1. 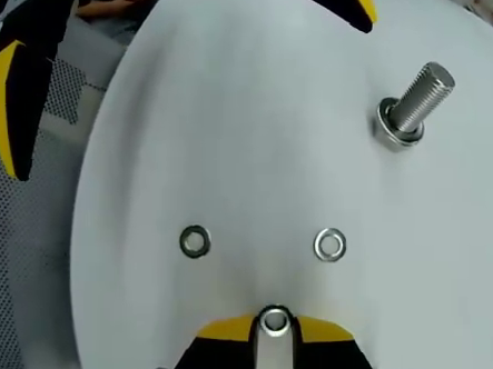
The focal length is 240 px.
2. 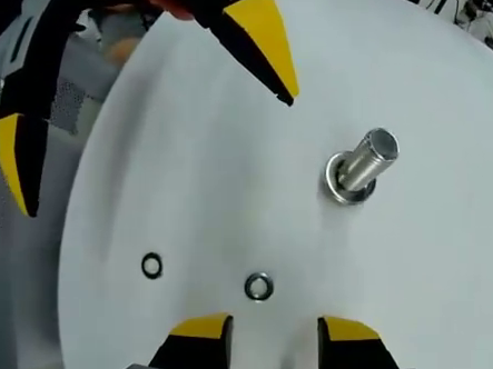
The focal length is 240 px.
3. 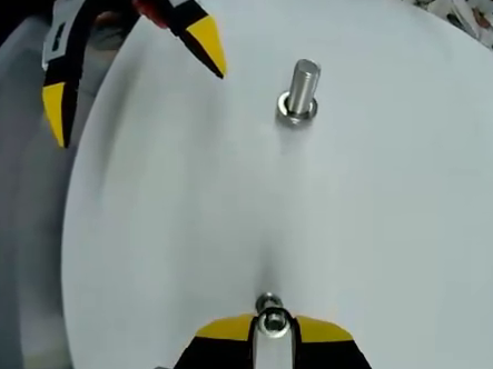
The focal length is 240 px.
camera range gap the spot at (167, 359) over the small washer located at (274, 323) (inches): 1.5
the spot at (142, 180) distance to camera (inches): 8.0
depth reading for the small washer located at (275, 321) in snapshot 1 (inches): 4.5
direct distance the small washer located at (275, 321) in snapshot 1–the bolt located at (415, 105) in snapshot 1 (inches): 5.8
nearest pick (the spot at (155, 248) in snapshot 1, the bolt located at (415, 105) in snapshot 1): bolt located at (415, 105) in snapshot 1
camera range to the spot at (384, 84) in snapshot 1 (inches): 6.2
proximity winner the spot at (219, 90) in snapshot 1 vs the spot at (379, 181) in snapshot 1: spot at (379, 181) in snapshot 1
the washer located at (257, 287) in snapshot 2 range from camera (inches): 5.7
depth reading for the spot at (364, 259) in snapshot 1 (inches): 4.7
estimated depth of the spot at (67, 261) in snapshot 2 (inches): 6.4
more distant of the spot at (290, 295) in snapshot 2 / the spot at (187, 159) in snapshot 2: spot at (187, 159) in snapshot 2
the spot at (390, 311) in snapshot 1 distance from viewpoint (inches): 4.2
